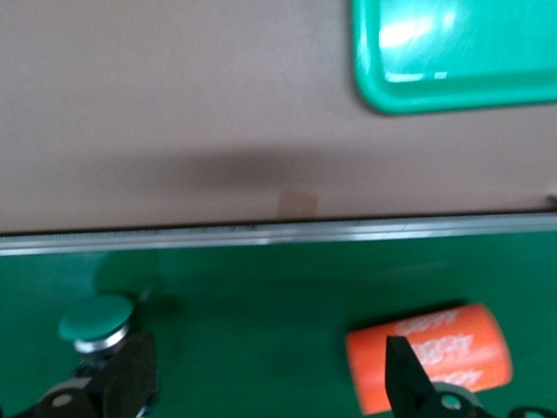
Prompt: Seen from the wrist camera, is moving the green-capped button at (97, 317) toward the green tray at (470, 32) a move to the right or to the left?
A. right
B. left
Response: A.

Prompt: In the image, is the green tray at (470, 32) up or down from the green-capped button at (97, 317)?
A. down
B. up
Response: B.

